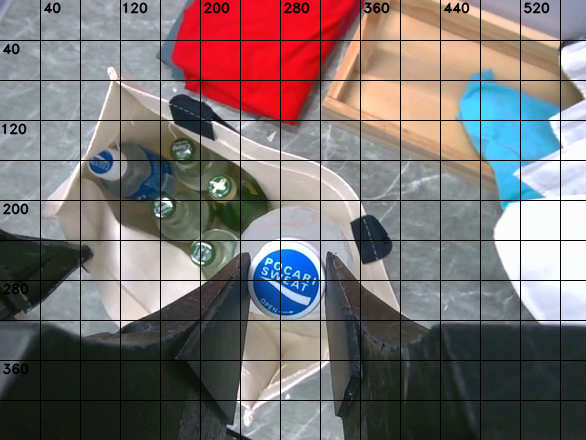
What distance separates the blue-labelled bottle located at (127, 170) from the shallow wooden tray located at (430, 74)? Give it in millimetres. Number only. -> 470
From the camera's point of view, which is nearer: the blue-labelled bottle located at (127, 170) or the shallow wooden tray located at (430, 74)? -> blue-labelled bottle
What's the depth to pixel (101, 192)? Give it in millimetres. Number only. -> 367
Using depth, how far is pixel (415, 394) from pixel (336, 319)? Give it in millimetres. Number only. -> 60
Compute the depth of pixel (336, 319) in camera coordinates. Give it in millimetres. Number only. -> 100
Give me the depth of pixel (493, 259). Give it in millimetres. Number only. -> 535
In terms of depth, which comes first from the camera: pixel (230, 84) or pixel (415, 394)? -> pixel (415, 394)
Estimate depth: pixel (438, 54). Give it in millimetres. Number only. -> 573
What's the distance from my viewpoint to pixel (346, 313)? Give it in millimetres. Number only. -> 86
